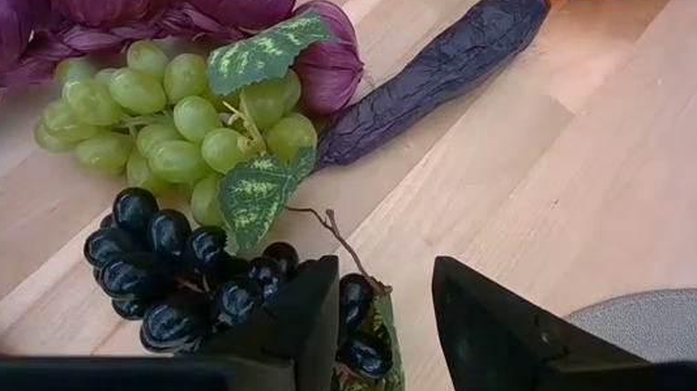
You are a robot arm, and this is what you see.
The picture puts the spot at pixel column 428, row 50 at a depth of 0.237 meters.
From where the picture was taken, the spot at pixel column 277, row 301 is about 0.079 meters away.
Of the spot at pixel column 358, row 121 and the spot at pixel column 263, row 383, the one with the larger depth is the spot at pixel column 358, row 121.
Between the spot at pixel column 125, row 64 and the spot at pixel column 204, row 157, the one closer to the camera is the spot at pixel column 204, row 157.
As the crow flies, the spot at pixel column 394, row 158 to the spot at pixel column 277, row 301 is 0.187 meters.
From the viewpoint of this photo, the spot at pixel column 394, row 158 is 0.256 meters away.
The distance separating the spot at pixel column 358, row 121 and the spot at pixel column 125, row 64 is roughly 0.121 meters.
